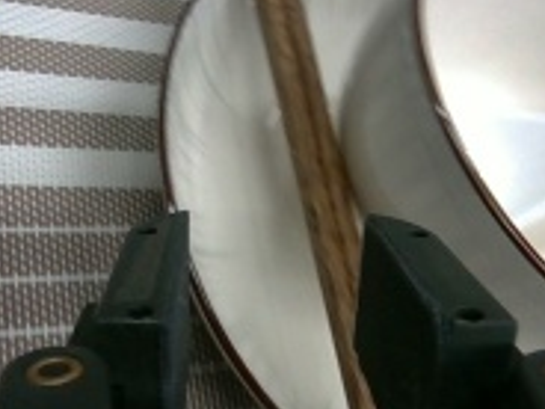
the single wooden chopstick near column 315, row 173 depth:
6.2 in
farther target (the spot at pixel column 229, row 286, the spot at pixel column 416, row 40):
the spot at pixel column 229, row 286
farther target (the spot at pixel column 540, row 22, the spot at pixel column 401, row 42):
the spot at pixel column 540, row 22
depth offset the spot at pixel column 362, row 7 relative to the spot at pixel column 487, row 131:
1.3 in
the saucer near column 226, row 161 distance from lens:
7.1 in
distance from camera to the spot at pixel column 208, row 250:
6.3 in
est. distance the saucer near column 226, row 161 to the single wooden chopstick near column 315, row 173:
1.3 in
3D dist the spot at pixel column 487, row 131 to the spot at pixel column 401, row 42:
2.5 in
